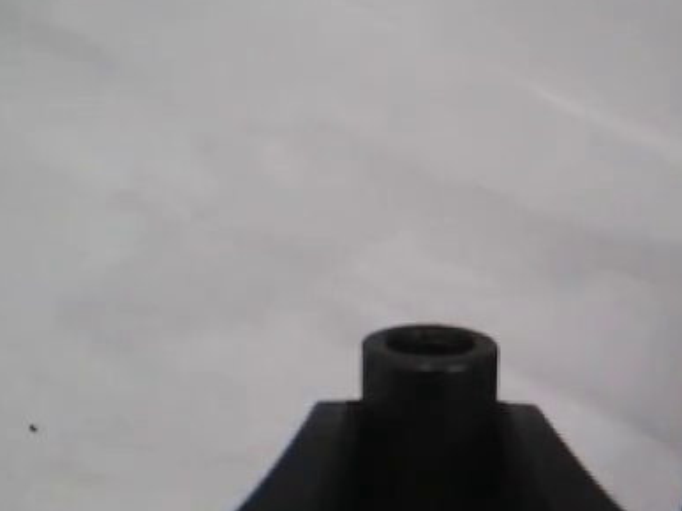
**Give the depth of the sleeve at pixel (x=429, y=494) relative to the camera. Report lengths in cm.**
10.2 cm.

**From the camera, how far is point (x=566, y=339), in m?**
0.496 m.

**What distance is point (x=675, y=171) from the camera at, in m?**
0.664 m.

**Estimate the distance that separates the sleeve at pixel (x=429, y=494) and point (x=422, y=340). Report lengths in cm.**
2.1 cm.

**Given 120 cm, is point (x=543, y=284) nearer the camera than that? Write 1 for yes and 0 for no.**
1

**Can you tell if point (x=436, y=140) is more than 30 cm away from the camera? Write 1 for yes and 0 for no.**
1

